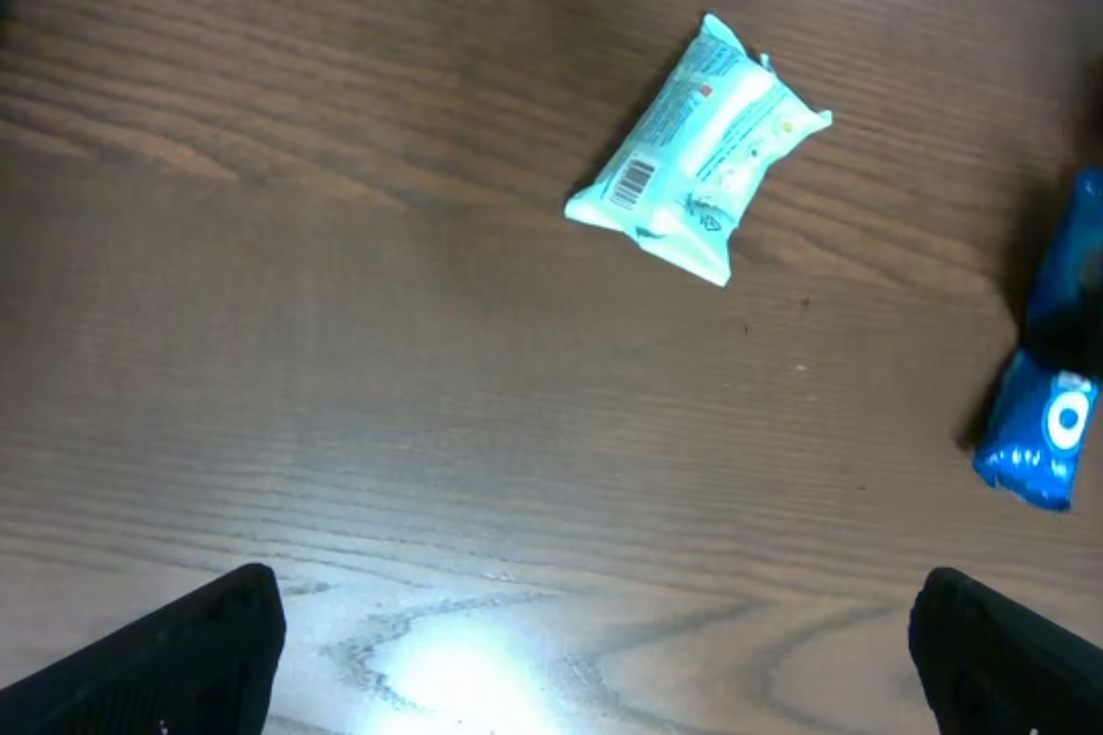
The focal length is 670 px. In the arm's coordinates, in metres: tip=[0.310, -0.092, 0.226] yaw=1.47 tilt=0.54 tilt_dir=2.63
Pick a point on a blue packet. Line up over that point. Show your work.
Blue packet: at (1030, 448)
Going straight down, the gripper lands at: (478, 451)
Offset right in the picture ≈ 0.292 m
Offset up in the picture ≈ 0.001 m
Picture right, in the arm's axes = (cos(yaw), sin(yaw)) = (cos(1.47), sin(1.47)) = (0.101, 0.995)
Picture up, in the arm's axes = (-sin(yaw), cos(yaw)) = (-0.995, 0.101)
Move = offset right × picture right + offset up × picture up = 0.292 × (0.101, 0.995) + 0.001 × (-0.995, 0.101) = (0.028, 0.291) m
Target = tip + move = (0.310, -0.092) + (0.028, 0.291) = (0.338, 0.199) m
Distance to move = √(0.028² + 0.291²) = 0.292 m
Lined up to begin with (within 0.02 m)? 0.292 ≥ 0.02, so no
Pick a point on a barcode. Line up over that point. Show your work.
Barcode: at (640, 170)
Going straight down, the gripper lands at: (478, 451)
Offset right in the picture ≈ 0.070 m
Offset up in the picture ≈ 0.133 m
Picture right, in the arm's axes = (cos(yaw), sin(yaw)) = (cos(1.47), sin(1.47)) = (0.101, 0.995)
Picture up, in the arm's axes = (-sin(yaw), cos(yaw)) = (-0.995, 0.101)
Move = offset right × picture right + offset up × picture up = 0.070 × (0.101, 0.995) + 0.133 × (-0.995, 0.101) = (-0.125, 0.083) m
Target = tip + move = (0.310, -0.092) + (-0.125, 0.083) = (0.185, -0.009) m
Distance to move = √((-0.125)² + 0.083²) = 0.150 m
Lined up to begin with (within 0.02 m)? 0.150 ≥ 0.02, so no
